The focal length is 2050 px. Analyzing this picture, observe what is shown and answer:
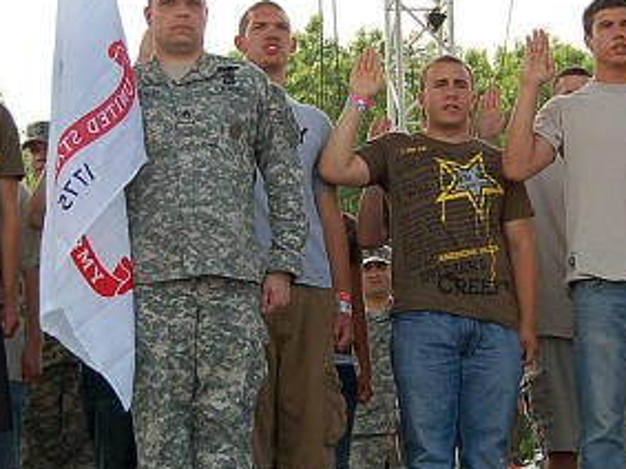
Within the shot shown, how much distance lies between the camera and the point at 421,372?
6336mm

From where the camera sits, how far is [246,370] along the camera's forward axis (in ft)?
18.9

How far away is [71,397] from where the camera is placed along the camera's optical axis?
24.1ft

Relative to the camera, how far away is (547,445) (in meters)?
7.05

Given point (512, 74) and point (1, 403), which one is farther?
point (512, 74)

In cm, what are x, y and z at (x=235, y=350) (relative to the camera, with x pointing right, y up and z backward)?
(-22, -33, -576)

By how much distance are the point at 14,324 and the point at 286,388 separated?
92cm

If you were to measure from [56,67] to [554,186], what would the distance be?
1.90 m

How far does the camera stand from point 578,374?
21.2 feet

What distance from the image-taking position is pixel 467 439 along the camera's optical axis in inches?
251

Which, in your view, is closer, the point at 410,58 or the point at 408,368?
the point at 408,368

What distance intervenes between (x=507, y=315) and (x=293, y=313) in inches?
26.2

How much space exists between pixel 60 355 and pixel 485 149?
1.71 m

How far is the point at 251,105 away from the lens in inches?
238

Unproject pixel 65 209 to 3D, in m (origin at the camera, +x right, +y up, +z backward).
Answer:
(-0.71, 0.07, -5.83)

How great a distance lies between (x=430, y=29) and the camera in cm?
1484

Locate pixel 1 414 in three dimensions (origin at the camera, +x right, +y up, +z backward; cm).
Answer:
(-90, -52, -587)

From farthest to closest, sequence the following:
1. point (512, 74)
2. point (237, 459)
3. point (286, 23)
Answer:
point (512, 74), point (286, 23), point (237, 459)

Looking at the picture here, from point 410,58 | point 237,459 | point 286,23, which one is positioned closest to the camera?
point 237,459

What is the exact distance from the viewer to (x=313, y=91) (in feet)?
116

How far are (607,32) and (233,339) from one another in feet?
5.78

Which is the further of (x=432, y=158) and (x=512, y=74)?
(x=512, y=74)

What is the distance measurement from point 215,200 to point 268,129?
1.07ft
